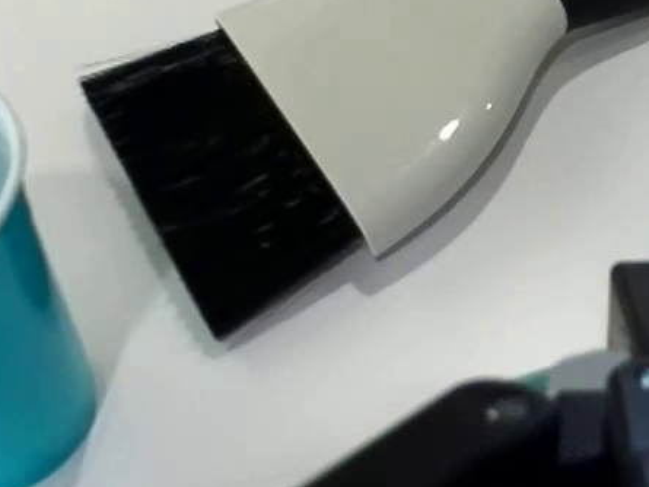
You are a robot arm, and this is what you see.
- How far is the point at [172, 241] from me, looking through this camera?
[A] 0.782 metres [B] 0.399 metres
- B
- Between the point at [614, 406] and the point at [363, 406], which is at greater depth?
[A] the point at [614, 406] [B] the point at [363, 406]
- B
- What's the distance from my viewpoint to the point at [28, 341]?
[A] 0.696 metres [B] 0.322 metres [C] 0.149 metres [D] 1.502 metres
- B
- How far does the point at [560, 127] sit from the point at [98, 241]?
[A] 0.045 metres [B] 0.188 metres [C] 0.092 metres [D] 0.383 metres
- B
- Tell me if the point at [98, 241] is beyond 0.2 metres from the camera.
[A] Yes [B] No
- A
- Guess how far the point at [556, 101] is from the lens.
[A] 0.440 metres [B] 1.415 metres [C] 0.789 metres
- A
